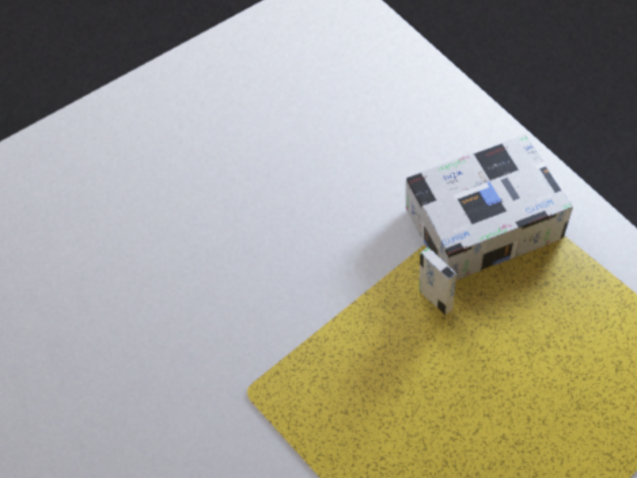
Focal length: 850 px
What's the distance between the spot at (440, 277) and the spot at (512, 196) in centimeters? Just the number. 12
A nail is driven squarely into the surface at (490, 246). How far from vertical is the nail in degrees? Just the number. 89
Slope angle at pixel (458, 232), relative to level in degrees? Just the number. 0
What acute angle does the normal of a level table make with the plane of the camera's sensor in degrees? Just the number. 57
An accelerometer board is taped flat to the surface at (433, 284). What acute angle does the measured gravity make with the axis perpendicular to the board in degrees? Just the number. 90
